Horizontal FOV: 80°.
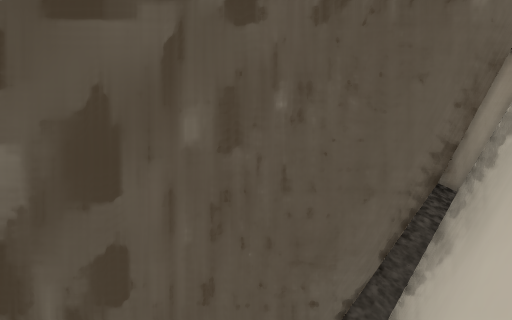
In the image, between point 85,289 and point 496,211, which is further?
point 496,211

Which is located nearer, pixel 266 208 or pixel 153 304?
pixel 153 304

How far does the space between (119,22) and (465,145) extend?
2666mm

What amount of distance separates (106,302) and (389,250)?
1.772m

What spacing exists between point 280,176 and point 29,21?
19.5 cm

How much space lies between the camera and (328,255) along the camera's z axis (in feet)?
1.756

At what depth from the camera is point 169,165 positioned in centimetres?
15.4

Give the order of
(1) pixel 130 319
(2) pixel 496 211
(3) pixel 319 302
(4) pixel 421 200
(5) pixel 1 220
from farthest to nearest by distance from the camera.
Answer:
(4) pixel 421 200 > (3) pixel 319 302 > (2) pixel 496 211 > (1) pixel 130 319 > (5) pixel 1 220

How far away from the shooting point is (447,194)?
2.320 metres

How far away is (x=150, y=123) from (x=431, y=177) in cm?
179.9

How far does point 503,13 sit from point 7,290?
3.951ft

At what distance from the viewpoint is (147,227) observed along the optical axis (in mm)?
161

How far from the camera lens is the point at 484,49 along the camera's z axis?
3.006 ft

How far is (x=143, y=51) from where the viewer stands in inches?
4.61

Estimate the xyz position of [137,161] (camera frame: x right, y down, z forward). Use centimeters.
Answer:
(-5.3, 0.1, 13.8)

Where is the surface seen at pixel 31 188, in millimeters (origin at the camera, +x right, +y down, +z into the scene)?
(-79, 10, 108)

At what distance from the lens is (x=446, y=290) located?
31.1 cm

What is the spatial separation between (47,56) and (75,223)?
0.223ft

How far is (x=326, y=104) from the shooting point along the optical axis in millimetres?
260

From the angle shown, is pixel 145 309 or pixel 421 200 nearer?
pixel 145 309

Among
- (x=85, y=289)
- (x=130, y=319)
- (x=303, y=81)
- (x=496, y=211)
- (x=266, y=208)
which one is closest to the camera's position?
(x=85, y=289)

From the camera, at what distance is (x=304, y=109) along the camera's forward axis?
0.234 metres

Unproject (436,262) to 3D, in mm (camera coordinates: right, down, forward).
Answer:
(363, 206, 616)
